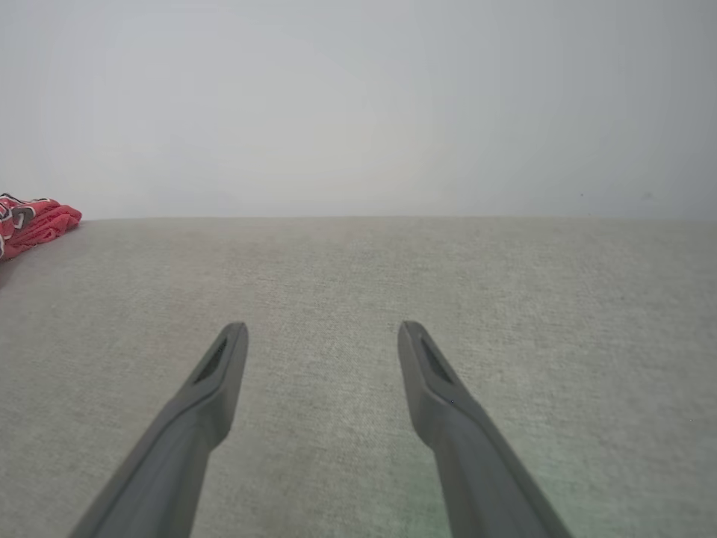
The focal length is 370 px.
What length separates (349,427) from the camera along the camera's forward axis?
0.154 meters

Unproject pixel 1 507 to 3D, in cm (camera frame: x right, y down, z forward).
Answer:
(-15.1, 10.2, 13.3)

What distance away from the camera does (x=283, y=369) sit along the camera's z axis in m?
0.180

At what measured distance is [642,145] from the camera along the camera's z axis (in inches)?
16.30

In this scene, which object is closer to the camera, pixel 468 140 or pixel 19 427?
pixel 19 427

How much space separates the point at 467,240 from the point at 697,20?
1.050 feet

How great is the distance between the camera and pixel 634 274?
0.750 ft

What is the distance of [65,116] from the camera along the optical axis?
48.4 centimetres

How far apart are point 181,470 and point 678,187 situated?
0.542 meters

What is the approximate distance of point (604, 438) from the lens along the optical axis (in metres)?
0.145

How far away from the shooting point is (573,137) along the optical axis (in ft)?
1.377

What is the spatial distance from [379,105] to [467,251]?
247 mm

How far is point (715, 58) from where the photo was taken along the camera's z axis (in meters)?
0.365

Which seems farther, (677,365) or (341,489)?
(677,365)

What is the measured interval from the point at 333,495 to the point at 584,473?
8.8 centimetres

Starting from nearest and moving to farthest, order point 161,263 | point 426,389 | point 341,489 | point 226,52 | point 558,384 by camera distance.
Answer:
1. point 426,389
2. point 341,489
3. point 558,384
4. point 161,263
5. point 226,52

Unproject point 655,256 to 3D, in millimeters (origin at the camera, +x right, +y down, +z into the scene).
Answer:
(181, -8, 244)
